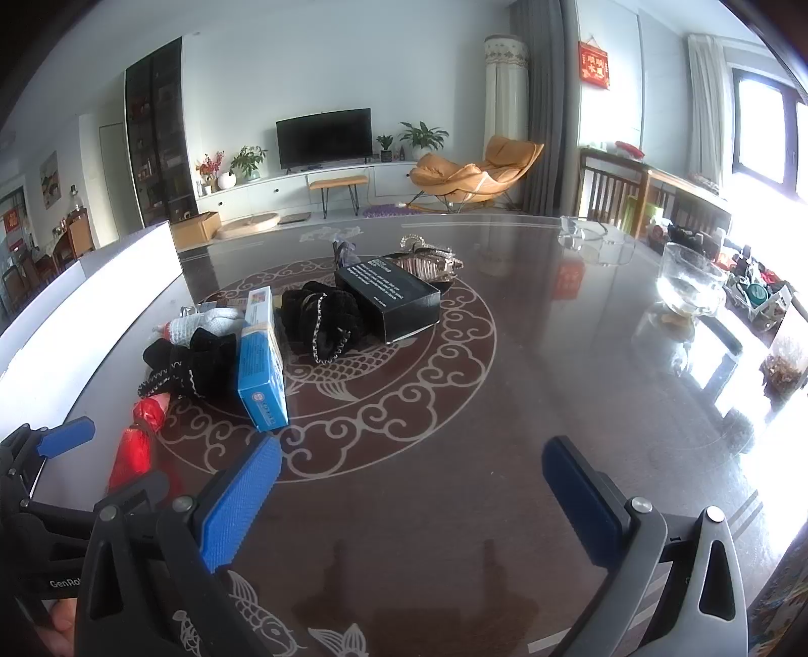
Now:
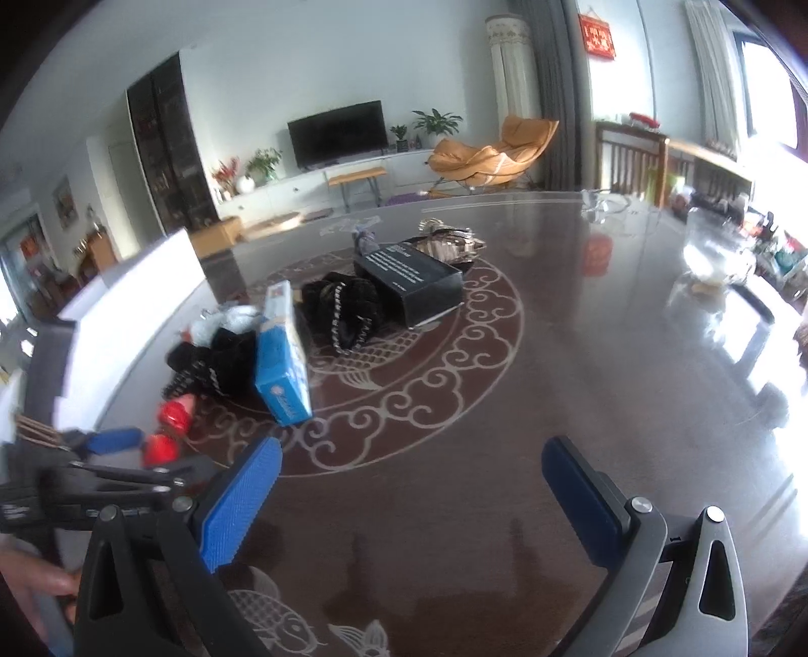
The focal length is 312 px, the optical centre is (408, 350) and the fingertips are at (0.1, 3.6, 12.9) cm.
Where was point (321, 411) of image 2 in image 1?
[297, 419]
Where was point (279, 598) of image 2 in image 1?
[257, 602]
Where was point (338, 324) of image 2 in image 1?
[318, 334]
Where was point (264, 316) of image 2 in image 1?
[246, 321]
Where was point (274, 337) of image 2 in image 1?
[256, 344]
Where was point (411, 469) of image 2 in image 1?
[386, 480]
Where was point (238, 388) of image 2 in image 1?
[216, 391]
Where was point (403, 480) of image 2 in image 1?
[378, 491]
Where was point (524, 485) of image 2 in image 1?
[495, 499]
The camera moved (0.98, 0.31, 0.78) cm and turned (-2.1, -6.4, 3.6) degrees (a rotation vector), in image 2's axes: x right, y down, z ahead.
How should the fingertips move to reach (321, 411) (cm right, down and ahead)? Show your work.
Match in image 1: (297, 419)
Lens distortion: too large to triangulate
Estimated depth ≈ 22.2 cm
Right of the camera ≈ -6.5 cm
Down from the camera ≈ 4.6 cm
From the fingertips = (right, down, depth) − fingertips = (-6.5, 4.6, 22.2) − (0.1, 3.6, 12.9) = (-6.6, 1.0, 9.3) cm
If I closed now, would that point be between the fingertips? no
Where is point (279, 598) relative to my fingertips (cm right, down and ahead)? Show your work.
Match in image 1: (257, 602)
Lens distortion: too large to triangulate
Estimated depth ≈ 12.1 cm
Right of the camera ≈ -7.2 cm
Down from the camera ≈ 13.8 cm
From the fingertips = (right, down, depth) − fingertips = (-7.2, 13.8, 12.1) − (0.1, 3.6, 12.9) = (-7.3, 10.2, -0.8) cm
If I closed now, would that point be between the fingertips? no
